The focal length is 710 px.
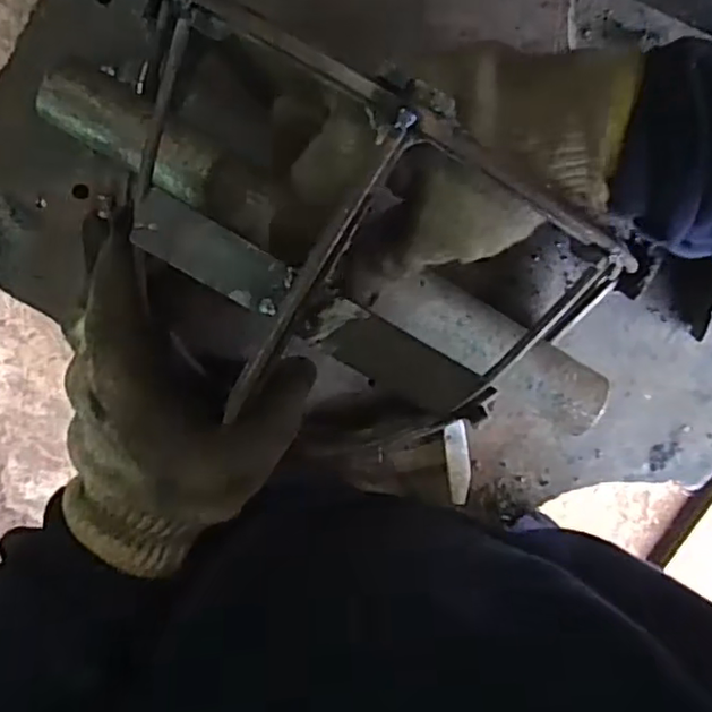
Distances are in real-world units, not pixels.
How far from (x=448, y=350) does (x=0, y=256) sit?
237 mm

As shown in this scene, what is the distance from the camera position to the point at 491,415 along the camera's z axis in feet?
1.281

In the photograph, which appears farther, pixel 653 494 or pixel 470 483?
pixel 653 494

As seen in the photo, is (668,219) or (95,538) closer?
(668,219)

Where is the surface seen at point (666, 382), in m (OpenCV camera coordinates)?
(0.167, 0.013, 0.375)

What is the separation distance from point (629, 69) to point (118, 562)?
0.300 metres

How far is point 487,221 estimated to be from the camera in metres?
0.263

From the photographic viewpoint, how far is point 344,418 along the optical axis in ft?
1.295

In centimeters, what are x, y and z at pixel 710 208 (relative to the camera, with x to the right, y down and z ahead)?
(12.8, -5.3, 24.3)

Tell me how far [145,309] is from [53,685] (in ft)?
0.582

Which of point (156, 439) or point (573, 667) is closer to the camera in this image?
point (573, 667)

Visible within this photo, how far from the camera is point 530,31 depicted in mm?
326

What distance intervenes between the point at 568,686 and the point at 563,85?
0.724 ft

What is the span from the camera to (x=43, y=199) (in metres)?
0.367

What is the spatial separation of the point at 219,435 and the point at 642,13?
0.938 feet

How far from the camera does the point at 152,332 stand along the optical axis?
30.9cm

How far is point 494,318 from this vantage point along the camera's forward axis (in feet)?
1.076

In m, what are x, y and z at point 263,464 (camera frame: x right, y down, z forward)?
(-0.041, 0.047, 0.332)

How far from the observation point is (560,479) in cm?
39.6

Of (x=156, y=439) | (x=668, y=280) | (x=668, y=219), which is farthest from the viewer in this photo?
(x=668, y=280)

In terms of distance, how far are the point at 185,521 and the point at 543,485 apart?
189mm

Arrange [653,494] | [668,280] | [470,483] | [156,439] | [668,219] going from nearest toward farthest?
[668,219]
[156,439]
[668,280]
[470,483]
[653,494]

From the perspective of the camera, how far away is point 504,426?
39.2cm
